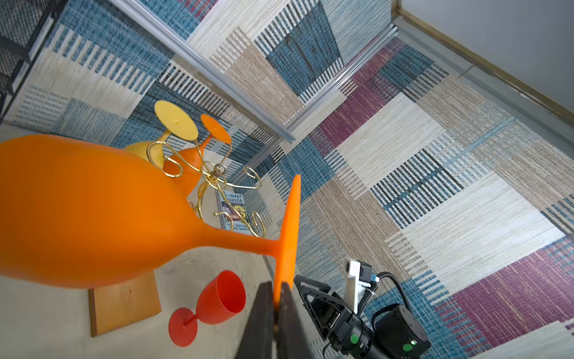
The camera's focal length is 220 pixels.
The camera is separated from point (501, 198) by 0.656 m.
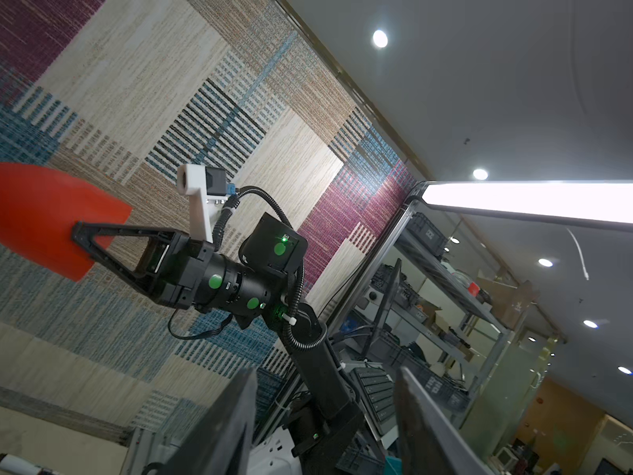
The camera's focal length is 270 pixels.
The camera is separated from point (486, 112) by 1.744 m.
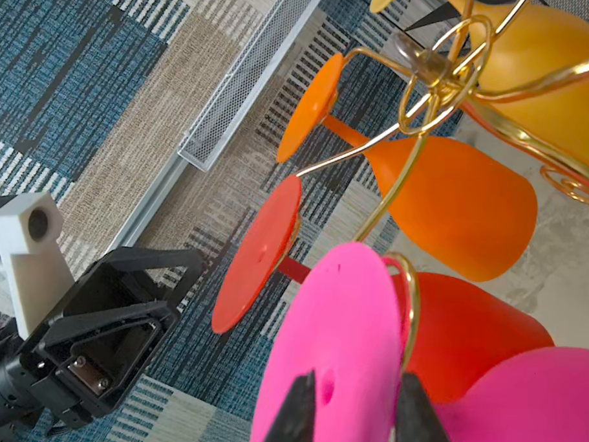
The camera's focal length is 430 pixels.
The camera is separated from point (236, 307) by 0.206 m.
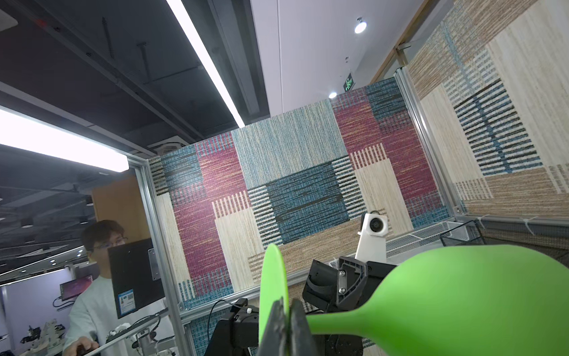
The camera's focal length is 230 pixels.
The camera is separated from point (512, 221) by 0.576 m.
